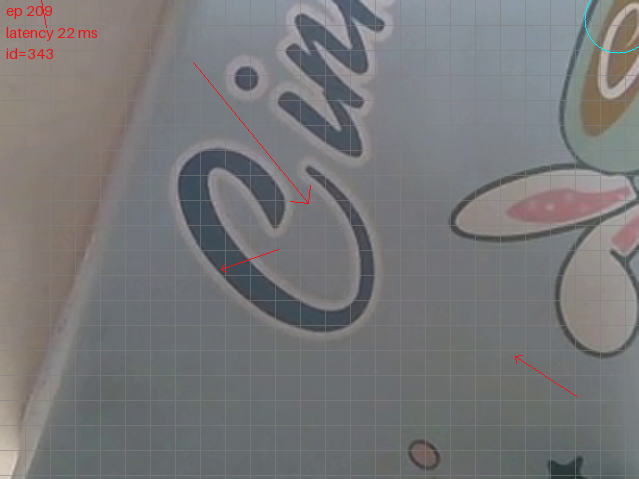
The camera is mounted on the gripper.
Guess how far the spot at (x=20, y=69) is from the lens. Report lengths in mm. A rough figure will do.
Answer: 139mm
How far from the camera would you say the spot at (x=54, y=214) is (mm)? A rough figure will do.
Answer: 143mm
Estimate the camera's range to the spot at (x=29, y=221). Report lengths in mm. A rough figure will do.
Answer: 141mm
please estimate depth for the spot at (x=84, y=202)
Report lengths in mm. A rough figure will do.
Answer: 144mm
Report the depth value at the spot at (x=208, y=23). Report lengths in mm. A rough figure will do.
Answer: 137mm
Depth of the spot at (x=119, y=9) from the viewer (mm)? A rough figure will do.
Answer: 144mm
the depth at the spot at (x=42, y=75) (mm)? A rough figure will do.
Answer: 140mm
